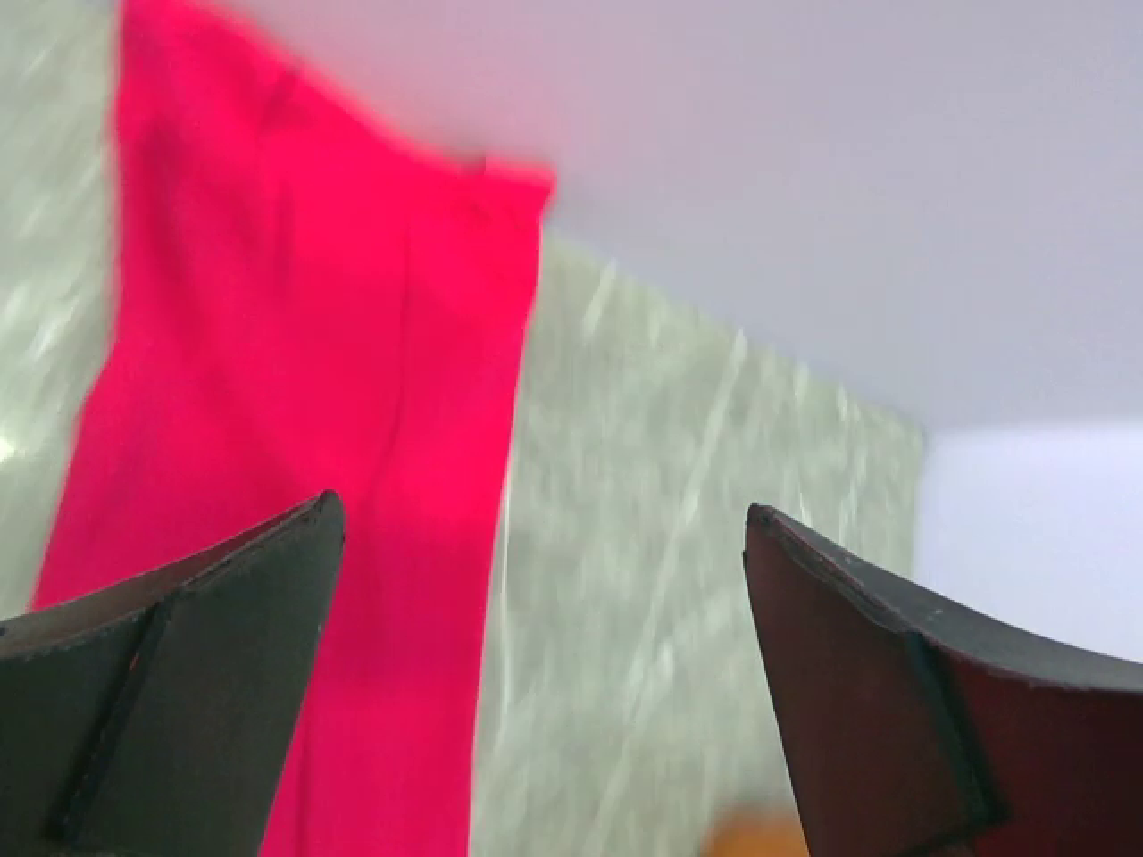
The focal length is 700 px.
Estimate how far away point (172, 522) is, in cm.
32.3
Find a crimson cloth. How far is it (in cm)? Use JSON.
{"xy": [327, 281], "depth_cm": 37.6}
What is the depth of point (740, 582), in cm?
57.8
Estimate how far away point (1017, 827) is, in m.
0.062
